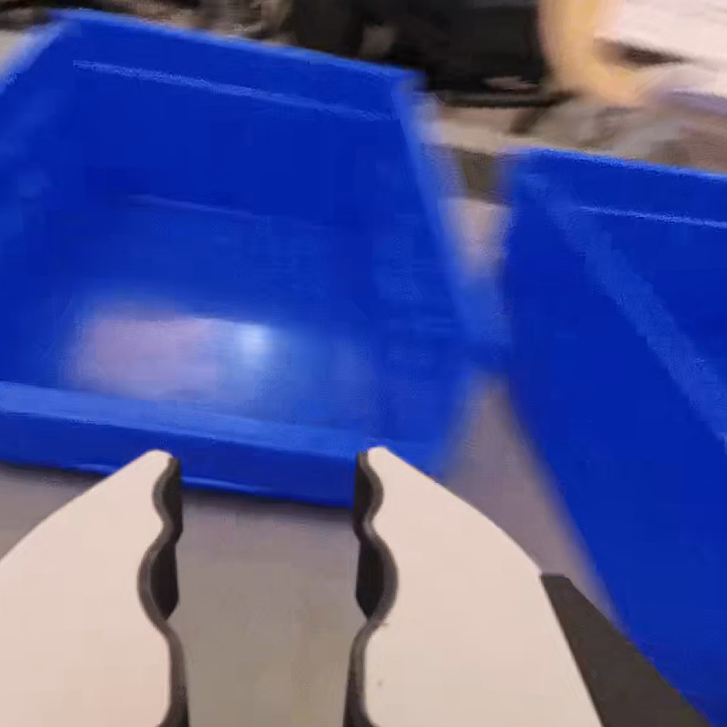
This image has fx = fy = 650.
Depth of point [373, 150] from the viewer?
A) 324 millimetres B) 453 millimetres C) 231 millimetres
B)

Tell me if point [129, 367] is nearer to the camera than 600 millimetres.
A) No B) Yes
B)

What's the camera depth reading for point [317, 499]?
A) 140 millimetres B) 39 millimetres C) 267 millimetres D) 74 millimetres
C)

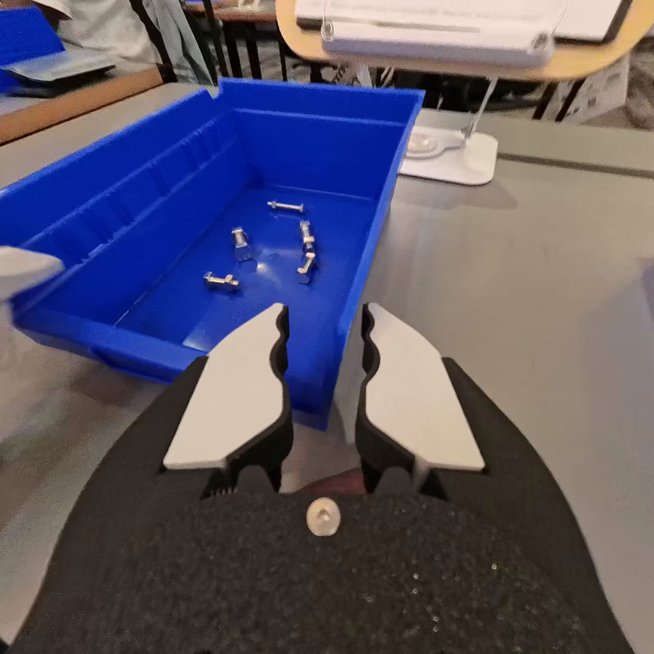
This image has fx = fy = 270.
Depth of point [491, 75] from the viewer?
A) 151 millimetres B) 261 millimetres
B)

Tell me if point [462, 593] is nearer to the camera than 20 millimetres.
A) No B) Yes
A)

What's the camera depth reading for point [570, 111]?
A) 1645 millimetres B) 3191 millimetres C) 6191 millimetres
A)

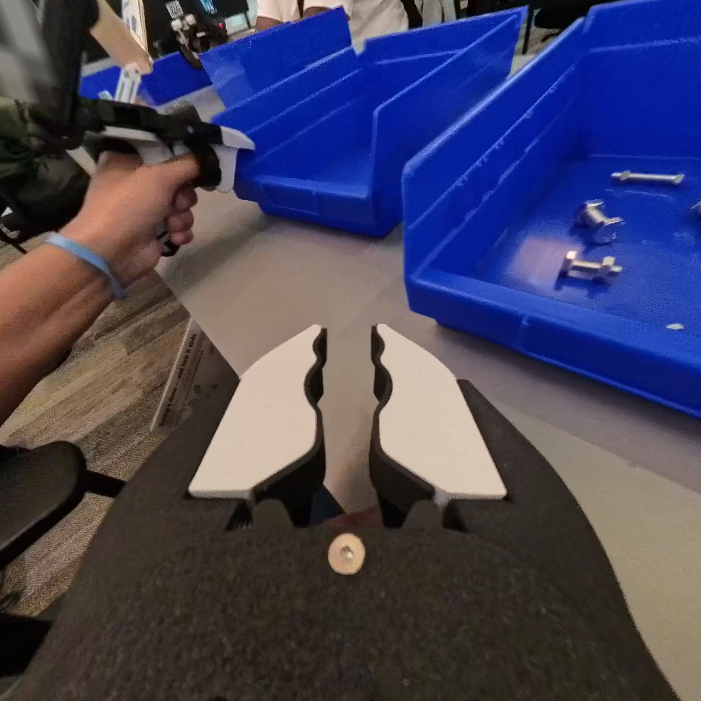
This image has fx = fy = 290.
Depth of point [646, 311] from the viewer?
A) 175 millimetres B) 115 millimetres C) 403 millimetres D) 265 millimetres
A)

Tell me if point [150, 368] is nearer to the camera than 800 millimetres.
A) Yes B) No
B)

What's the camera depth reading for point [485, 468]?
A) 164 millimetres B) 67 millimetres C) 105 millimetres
B)

